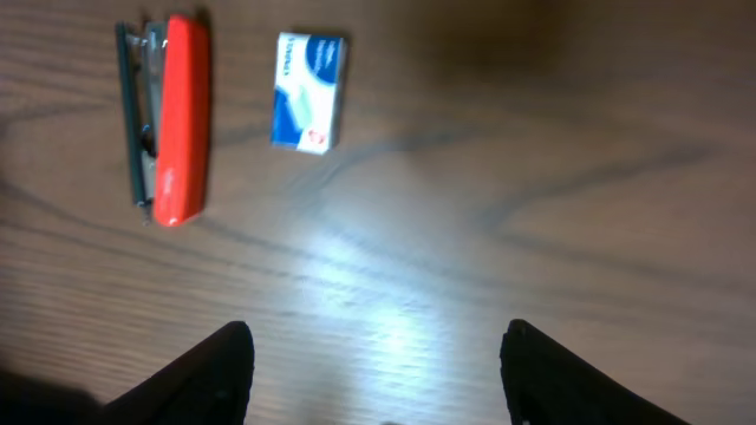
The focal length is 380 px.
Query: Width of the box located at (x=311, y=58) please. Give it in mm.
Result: 30 millimetres
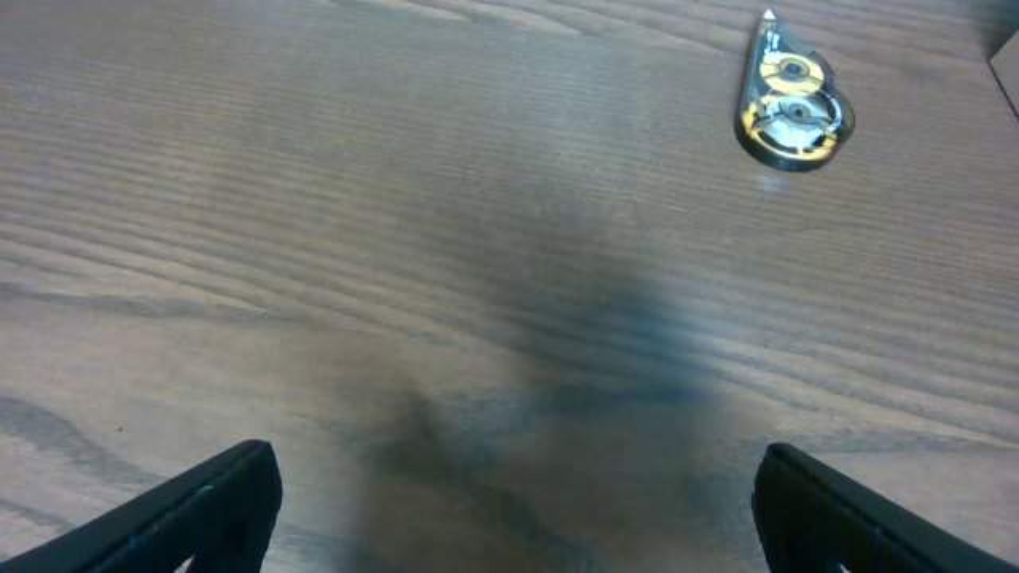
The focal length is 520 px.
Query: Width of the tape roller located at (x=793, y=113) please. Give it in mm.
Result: 56 millimetres
